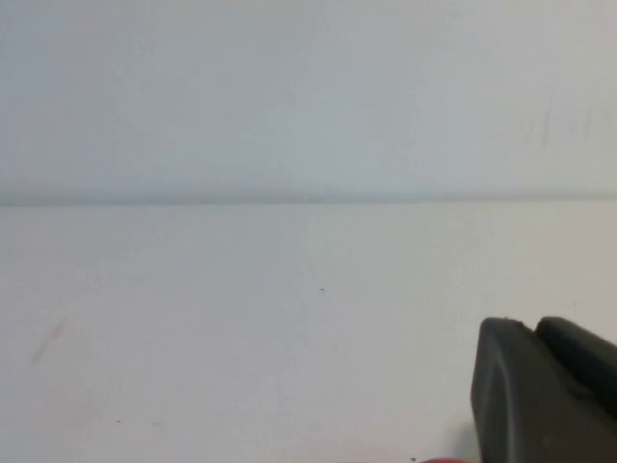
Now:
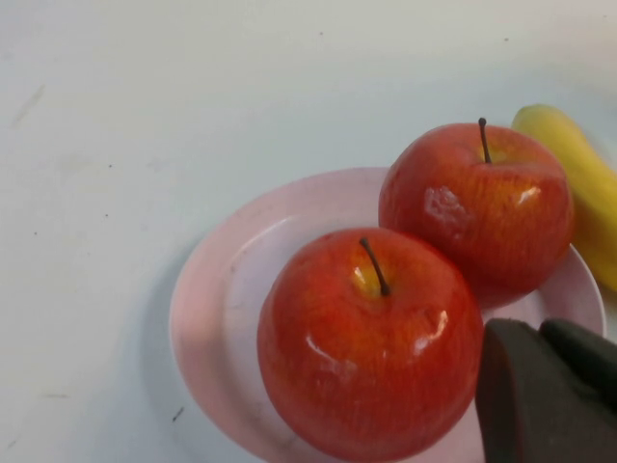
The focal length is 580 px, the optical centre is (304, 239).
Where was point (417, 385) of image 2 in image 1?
out of view
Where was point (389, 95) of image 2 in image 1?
[384, 366]
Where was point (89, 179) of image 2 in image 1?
[100, 431]
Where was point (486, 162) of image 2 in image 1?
out of view
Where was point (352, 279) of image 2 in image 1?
out of view
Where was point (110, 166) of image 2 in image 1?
[121, 417]
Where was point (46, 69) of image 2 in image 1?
[75, 299]
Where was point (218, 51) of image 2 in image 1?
[233, 297]
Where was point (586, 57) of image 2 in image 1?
hidden
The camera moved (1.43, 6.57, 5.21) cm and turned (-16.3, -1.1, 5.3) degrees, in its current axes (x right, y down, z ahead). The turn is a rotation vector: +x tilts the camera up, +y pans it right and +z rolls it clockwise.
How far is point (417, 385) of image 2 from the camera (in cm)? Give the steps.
In image 1: out of view, so can't triangulate
Depth by eye ≈ 18.2 cm
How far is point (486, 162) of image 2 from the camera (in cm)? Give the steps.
In image 1: out of view, so can't triangulate
Depth by eye ≈ 23.3 cm
